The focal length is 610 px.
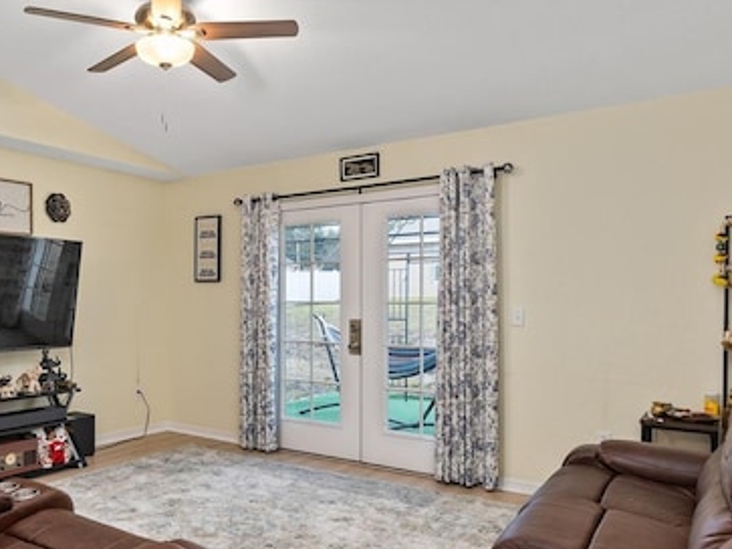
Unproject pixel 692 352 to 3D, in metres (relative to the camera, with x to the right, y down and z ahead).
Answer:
(1.85, 0.46, 3.91)

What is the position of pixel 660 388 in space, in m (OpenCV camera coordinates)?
(1.71, 0.69, 3.97)

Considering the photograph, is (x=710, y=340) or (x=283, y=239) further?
(x=283, y=239)

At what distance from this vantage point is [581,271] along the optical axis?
4213 mm

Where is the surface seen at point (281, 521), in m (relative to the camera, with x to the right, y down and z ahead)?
(-0.49, 1.42, 3.43)

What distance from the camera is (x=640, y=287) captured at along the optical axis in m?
4.05

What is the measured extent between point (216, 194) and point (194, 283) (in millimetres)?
875

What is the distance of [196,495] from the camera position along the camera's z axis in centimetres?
382

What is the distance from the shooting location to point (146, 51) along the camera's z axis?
2.77 m

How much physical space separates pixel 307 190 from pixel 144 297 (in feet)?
6.34

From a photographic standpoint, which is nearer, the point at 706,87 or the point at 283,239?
the point at 706,87

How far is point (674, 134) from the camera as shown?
3992 mm

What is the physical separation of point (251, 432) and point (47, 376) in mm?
1739

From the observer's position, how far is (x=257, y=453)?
5.05 m

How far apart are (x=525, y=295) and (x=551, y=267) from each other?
248 millimetres

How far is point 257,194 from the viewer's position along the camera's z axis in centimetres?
529

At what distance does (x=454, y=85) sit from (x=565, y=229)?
1.18 m

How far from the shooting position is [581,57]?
145 inches

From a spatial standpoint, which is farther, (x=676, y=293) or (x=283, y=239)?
(x=283, y=239)

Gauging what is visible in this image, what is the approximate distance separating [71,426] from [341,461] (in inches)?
84.5

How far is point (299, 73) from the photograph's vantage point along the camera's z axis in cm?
395
